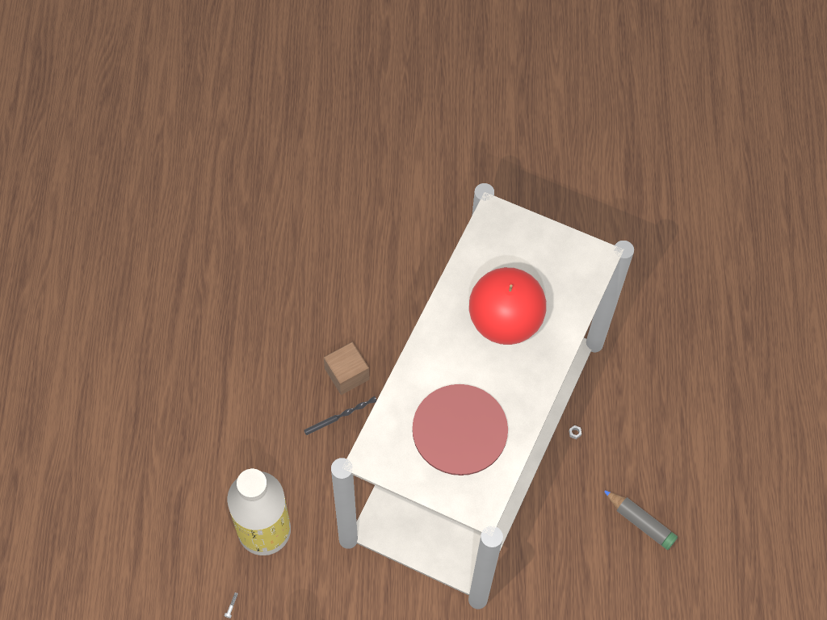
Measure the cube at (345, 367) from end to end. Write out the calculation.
Actual span ≈ 4.7 cm
Opposite edges: (336, 350), (356, 386)
Span in the image = √((356 − 336)² + (386 − 350)²) = 41 px
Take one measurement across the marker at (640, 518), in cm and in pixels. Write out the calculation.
Actual span ≈ 9.3 cm
Opposite edges: (605, 491), (673, 543)
Span in the image = √((673 − 605)² + (543 − 491)²) = 86 px
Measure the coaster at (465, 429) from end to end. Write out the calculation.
Actual span ≈ 9.2 cm
Opposite edges: (412, 429), (507, 429)
Span in the image = 507 − 412 = 95 px
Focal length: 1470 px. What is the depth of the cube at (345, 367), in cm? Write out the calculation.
Depth = focal length × actual span / span in the image = 1470 × 4.7 / 41 = 168.5 cm
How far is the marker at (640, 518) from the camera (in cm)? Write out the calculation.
Depth = focal length × actual span / span in the image = 1470 × 9.3 / 86 = 159.0 cm
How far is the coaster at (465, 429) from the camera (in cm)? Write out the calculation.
Depth = focal length × actual span / span in the image = 1470 × 9.2 / 95 = 142.4 cm
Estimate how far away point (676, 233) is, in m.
1.782
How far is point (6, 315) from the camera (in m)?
1.723
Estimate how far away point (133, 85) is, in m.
1.861
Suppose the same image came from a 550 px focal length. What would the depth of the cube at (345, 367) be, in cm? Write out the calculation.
Depth = focal length × actual span / span in the image = 550 × 4.7 / 41 = 63.0 cm
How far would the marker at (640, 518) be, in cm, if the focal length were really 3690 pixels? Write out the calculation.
Depth = focal length × actual span / span in the image = 3690 × 9.3 / 86 = 399.0 cm
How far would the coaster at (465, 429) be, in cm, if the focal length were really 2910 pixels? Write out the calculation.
Depth = focal length × actual span / span in the image = 2910 × 9.2 / 95 = 281.8 cm
